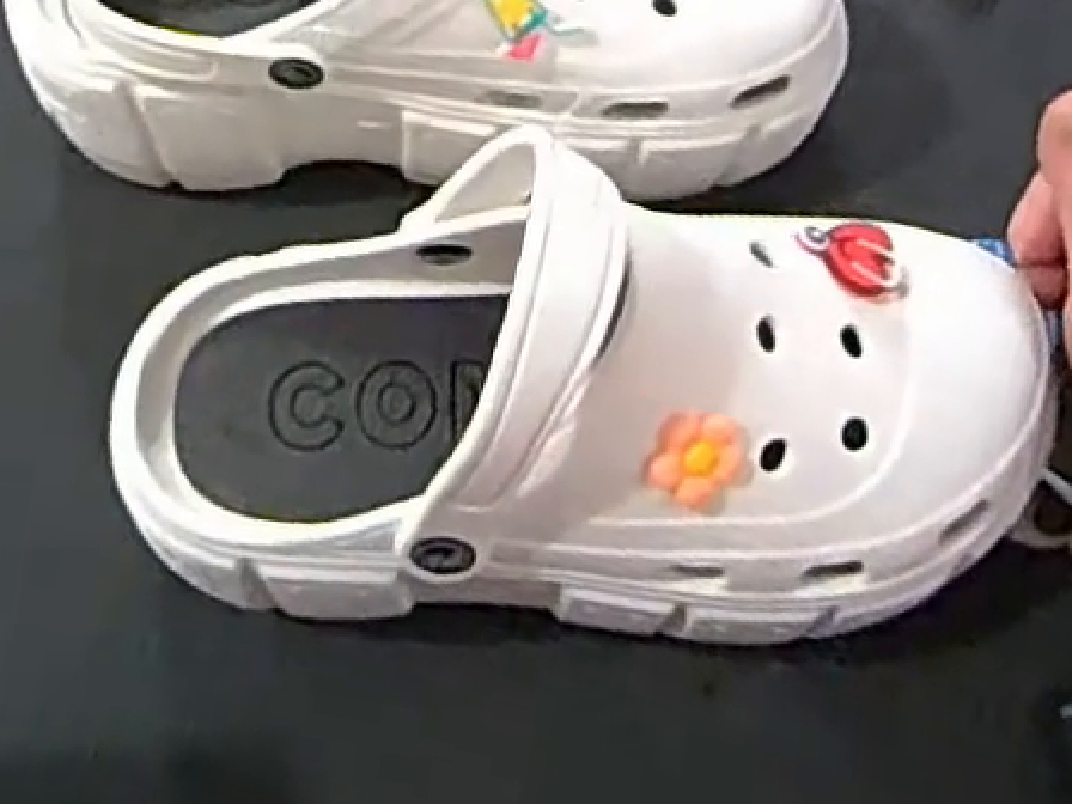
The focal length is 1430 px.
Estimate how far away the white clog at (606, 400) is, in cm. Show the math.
Edges: (120, 358), (1055, 412)
Real size: about 23.1 cm
Apparent size = sqrt((1055 - 120)^2 + (412 - 358)^2) = 937 px
Distance = focal length * real size / apparent size = 1430 * 23.1 / 937 = 35.3 cm
